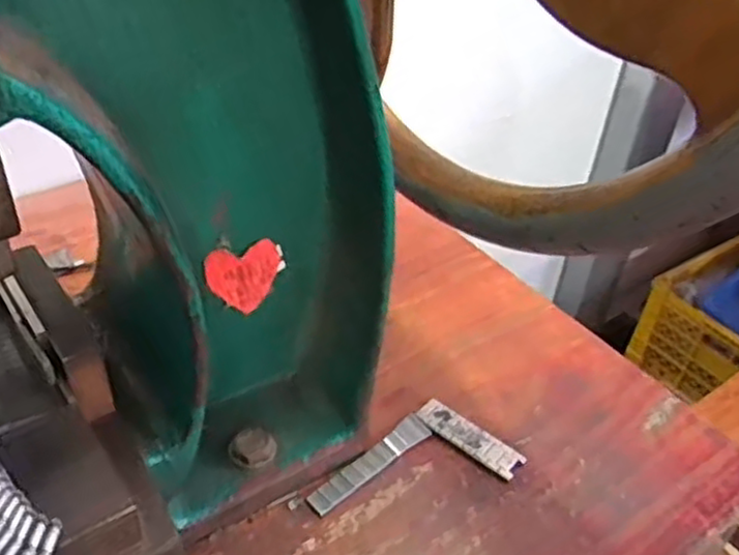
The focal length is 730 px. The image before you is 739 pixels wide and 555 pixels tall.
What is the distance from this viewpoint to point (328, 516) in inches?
15.01

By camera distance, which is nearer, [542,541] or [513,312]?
[542,541]

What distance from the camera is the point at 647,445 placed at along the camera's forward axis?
434mm

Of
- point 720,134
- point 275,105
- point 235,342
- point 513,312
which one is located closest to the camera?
point 720,134

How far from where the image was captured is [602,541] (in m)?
0.38

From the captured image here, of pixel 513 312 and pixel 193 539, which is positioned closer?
pixel 193 539

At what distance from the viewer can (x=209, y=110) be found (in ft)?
0.98

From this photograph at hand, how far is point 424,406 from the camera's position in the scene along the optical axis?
0.44 meters

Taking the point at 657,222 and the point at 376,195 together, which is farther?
the point at 376,195

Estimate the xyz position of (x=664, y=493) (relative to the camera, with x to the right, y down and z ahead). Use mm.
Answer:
(163, 119, 405)

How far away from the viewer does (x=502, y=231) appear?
342 millimetres

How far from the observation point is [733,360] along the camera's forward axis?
3.683ft

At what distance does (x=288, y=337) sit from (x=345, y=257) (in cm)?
7.0

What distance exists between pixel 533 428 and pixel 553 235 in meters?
0.16

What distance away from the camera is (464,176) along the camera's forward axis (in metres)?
0.37

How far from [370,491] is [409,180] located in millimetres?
169

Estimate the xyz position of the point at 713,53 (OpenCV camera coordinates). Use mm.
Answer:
(111, -72, 238)

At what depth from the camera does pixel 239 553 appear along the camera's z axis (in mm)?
362

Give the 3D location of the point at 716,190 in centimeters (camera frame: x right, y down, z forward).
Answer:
(11.7, -3.0, 24.9)

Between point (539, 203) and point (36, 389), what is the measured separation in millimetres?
224

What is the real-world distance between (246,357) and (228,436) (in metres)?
0.04

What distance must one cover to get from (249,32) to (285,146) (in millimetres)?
60

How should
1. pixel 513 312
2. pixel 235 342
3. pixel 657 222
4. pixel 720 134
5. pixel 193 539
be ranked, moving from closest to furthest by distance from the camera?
pixel 720 134 < pixel 657 222 < pixel 193 539 < pixel 235 342 < pixel 513 312
